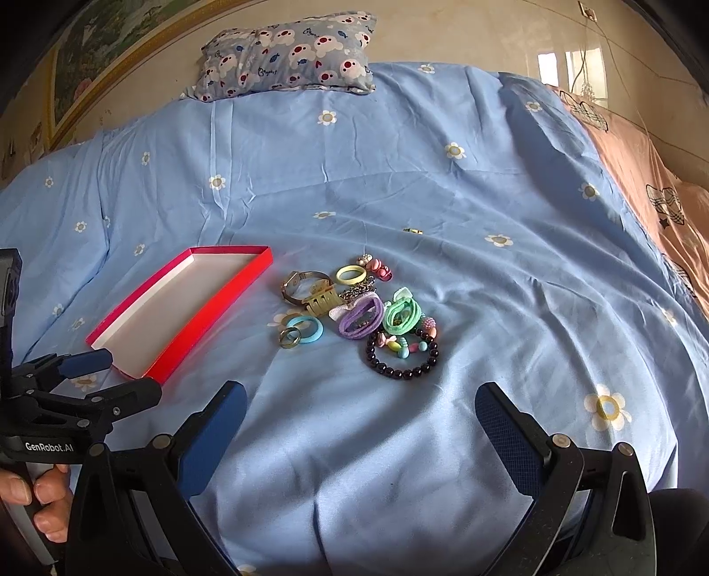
Q1. Report the depth value at the spot at (297,255). (in cm)
A1. 41.3 centimetres

Q2. depth of the blue bedsheet located at (399,186)
(in cm)
A2. 54.3 centimetres

Q3. is the spot at (272,181) behind the spot at (562,251) depth-wise
Reply YES or NO.
A3. YES

Q4. How far is the spot at (273,109) from me, looking through this camera (cm)?
A4. 55.7 centimetres

